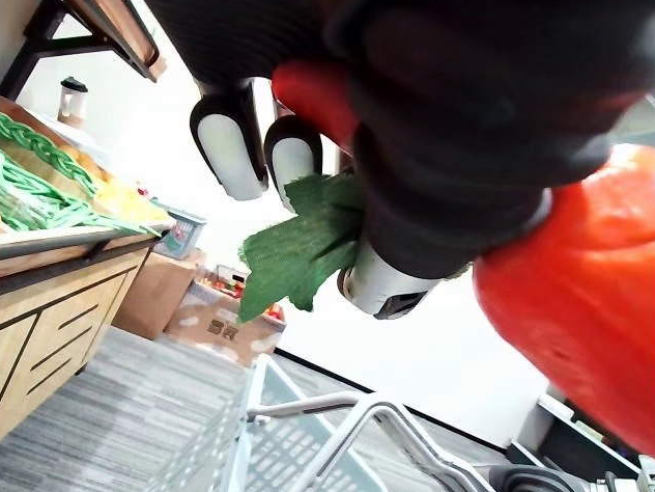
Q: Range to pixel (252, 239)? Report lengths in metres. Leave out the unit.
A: 0.11
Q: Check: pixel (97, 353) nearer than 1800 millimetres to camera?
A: yes
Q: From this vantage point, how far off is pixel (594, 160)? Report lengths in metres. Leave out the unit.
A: 0.05
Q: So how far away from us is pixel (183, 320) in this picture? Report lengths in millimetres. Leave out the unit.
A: 1507
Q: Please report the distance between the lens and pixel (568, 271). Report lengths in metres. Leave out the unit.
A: 0.07
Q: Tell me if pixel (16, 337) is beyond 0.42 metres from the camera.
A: yes
